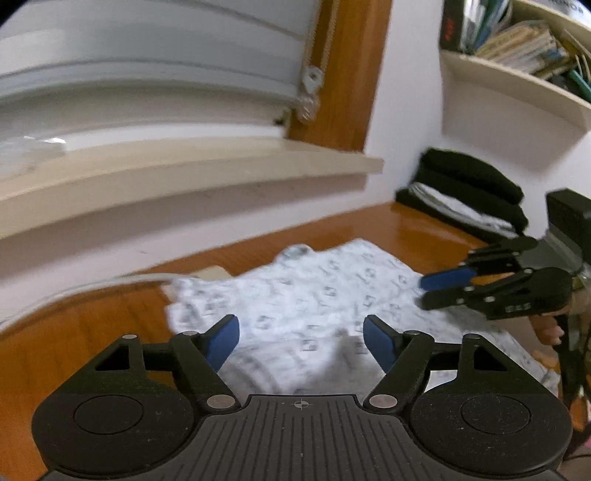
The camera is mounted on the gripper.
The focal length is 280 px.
Of the pair the surface at (140, 374) and the surface at (124, 106), the one farther out is the surface at (124, 106).
Along the camera's viewing axis, the surface at (238, 422) is 5.1 centimetres out.
distance from the surface at (338, 356) to the surface at (351, 313) is roughly 5.2 centimetres
Measured from the camera, the surface at (271, 38) is 28.3 centimetres away.
